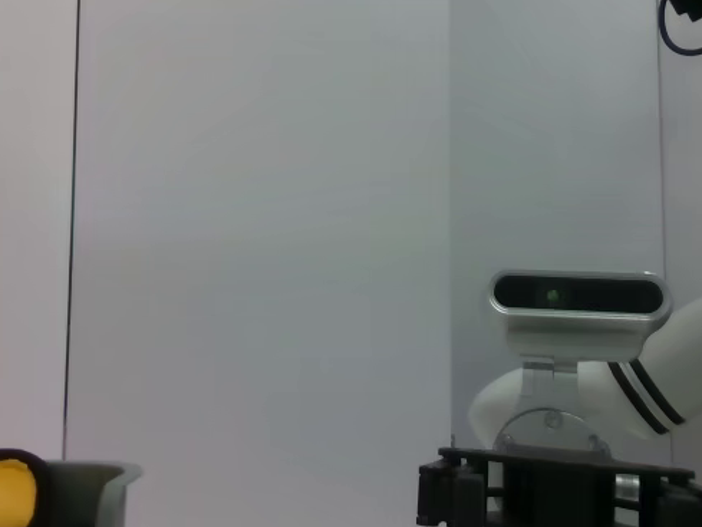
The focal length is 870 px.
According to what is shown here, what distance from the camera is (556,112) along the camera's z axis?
0.942 m

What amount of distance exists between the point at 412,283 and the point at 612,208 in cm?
23.2

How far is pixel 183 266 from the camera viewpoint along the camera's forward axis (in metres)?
0.913

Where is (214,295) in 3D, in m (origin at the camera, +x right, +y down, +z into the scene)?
(-0.141, 0.033, 0.908)

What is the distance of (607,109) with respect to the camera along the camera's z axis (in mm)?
941

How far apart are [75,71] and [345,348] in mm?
414

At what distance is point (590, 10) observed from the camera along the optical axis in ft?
3.113

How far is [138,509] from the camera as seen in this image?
885 mm

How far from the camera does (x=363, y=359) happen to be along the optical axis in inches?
35.22

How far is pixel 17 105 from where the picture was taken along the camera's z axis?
83.8 cm

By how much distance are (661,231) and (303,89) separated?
409mm

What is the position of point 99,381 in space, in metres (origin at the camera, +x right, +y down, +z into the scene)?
(-0.256, 0.120, 0.904)

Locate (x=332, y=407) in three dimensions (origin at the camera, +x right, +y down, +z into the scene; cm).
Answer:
(-1.9, 14.6, 89.2)

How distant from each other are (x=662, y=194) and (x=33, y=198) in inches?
25.44

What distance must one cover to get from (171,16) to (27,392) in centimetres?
41.6

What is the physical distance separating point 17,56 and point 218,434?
417 millimetres

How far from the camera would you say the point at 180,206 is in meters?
0.919

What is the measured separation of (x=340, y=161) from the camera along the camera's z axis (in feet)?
2.996
